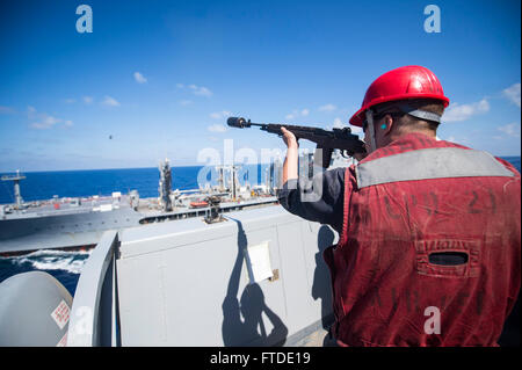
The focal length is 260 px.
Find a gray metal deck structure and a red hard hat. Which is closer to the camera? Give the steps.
Gray metal deck structure: at (204, 284), depth ≈ 138.4 cm
Red hard hat: at (400, 88), depth ≈ 75.8 cm
Comparison: 75.8 < 138.4
Closer: red hard hat
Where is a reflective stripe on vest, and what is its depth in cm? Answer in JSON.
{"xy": [429, 166], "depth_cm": 61.7}
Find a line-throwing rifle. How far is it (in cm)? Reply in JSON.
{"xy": [313, 136], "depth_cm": 139.8}
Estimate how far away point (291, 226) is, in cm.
169.8
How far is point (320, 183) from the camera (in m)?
0.746
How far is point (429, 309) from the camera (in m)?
0.636
